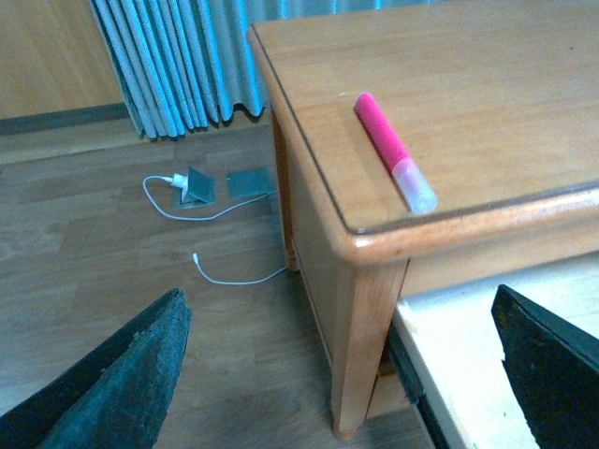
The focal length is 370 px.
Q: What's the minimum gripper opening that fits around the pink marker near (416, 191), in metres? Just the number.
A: 0.016
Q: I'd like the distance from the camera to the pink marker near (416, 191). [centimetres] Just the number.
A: 22.3
